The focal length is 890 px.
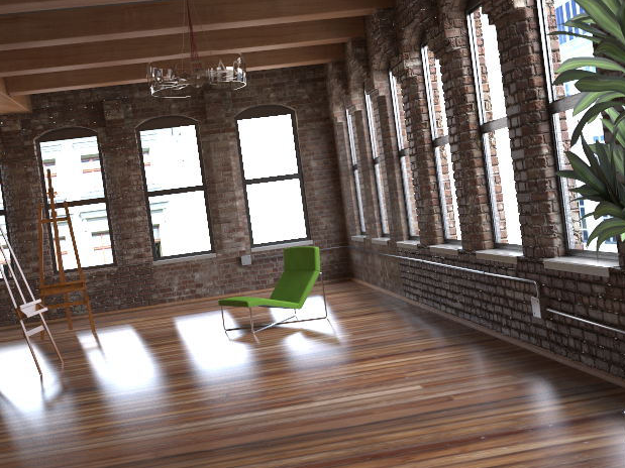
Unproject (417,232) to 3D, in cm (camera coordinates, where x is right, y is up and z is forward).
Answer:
(119, 2, 1008)

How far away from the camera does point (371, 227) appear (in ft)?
39.2

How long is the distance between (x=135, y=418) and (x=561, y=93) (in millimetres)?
3553

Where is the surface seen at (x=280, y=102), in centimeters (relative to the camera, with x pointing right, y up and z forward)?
(-49, 201, 1365)

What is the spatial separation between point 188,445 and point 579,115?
3119mm

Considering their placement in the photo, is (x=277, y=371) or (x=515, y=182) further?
(x=277, y=371)

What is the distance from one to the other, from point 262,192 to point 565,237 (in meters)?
8.23

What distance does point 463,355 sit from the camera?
6.63 meters

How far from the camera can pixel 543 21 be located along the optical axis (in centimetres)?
597

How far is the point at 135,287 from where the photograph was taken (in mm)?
13447

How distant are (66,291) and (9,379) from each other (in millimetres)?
2992

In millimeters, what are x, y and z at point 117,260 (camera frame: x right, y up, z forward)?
(-2917, -400, 13471)

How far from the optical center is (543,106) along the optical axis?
6020mm

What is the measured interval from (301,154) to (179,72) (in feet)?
22.7

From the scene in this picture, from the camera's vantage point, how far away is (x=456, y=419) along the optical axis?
16.0ft

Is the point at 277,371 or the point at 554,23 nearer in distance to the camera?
the point at 554,23

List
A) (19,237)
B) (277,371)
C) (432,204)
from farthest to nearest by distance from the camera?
(19,237) > (432,204) > (277,371)

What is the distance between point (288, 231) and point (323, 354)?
21.4ft

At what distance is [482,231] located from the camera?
24.7 feet

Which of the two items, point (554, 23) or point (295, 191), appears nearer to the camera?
point (554, 23)

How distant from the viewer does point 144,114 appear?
13.4 metres

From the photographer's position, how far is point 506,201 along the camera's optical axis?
23.4ft

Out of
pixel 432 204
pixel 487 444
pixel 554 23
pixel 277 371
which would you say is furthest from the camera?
pixel 432 204
